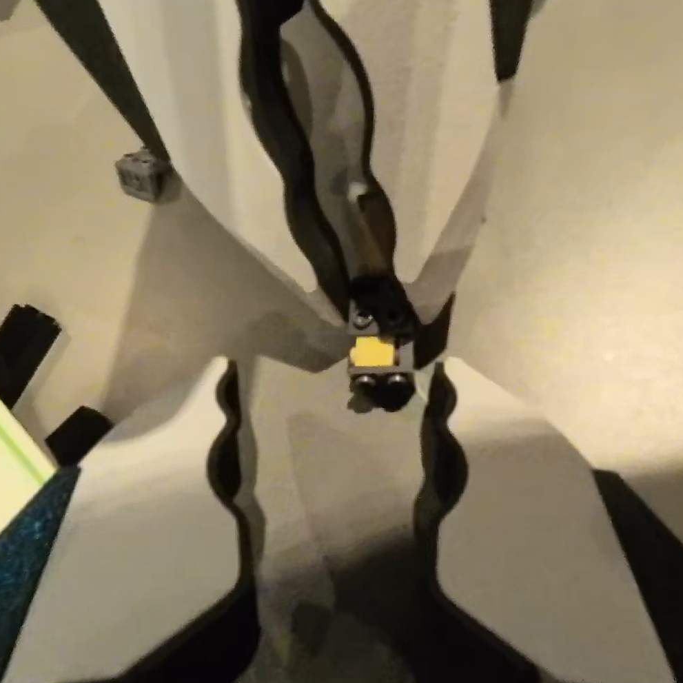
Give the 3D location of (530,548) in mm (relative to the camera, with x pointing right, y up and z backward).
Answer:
(27, -30, -76)

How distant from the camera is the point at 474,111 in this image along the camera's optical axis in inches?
3.96

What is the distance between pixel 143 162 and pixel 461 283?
115 millimetres

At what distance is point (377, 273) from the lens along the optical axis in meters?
0.144

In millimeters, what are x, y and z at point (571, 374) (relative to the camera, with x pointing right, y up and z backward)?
(58, -9, -141)

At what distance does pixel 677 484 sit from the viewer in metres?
0.125

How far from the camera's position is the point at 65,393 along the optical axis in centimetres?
17.9

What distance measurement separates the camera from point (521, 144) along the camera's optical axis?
0.169 metres

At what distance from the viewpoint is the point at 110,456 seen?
93mm

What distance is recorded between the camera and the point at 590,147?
0.534 ft

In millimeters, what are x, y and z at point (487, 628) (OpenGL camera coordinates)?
(18, -35, -64)

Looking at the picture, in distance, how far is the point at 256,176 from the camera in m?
0.119

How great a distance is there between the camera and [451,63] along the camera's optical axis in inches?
3.83
